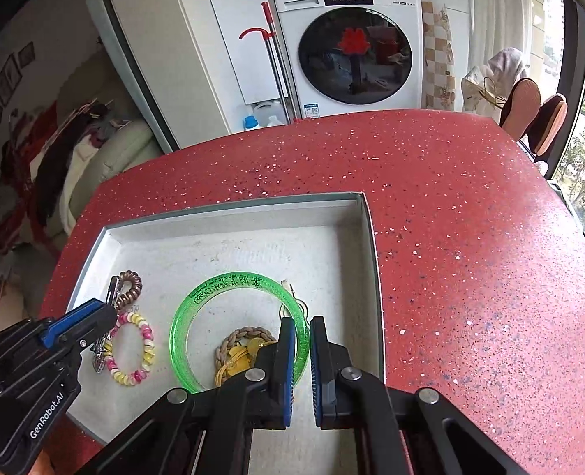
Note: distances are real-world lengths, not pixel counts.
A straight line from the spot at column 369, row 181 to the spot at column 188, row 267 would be 7.5 inches long.
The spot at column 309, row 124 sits 13.3 inches from the camera.
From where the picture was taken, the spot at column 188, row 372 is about 4.5 inches away.
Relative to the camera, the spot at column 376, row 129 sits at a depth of 11.8 inches.
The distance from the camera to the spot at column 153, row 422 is 1.8 inches.
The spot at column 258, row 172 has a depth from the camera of 11.2 inches.
